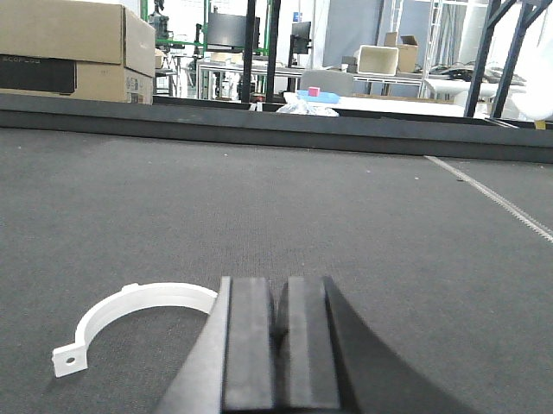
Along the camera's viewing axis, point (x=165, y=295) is 41 centimetres out.
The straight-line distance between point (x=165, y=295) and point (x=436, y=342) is 25 centimetres.
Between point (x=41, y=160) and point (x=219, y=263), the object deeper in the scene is point (x=41, y=160).
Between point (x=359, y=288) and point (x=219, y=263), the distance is 16 centimetres.
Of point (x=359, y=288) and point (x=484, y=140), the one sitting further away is point (x=484, y=140).
